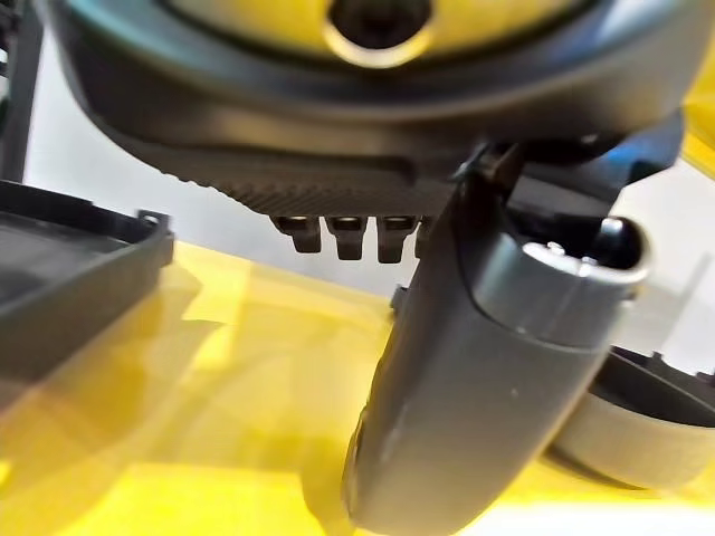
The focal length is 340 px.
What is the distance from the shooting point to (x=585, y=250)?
6.4 centimetres

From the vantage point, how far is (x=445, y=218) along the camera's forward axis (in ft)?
0.235

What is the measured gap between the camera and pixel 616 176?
61 mm

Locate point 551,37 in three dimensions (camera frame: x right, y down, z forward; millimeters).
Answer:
(25, -35, 47)

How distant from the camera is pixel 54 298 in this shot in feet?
0.361

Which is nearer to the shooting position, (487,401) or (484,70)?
(484,70)

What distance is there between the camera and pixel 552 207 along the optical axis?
2.49 inches

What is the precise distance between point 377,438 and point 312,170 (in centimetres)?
6.9

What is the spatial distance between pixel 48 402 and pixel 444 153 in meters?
0.140

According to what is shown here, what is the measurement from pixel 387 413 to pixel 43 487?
0.095 m

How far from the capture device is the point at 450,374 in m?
0.073

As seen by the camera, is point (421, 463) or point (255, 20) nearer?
point (255, 20)

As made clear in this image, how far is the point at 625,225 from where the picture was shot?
0.219ft

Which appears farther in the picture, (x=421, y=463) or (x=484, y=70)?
(x=421, y=463)

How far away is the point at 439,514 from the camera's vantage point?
0.308ft

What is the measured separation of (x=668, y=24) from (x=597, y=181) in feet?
0.077

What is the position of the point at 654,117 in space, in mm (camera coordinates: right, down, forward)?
(47, -28, 55)

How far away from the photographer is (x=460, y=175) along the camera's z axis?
0.216 feet

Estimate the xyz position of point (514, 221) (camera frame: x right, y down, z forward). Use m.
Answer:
(0.027, -0.012, 0.064)
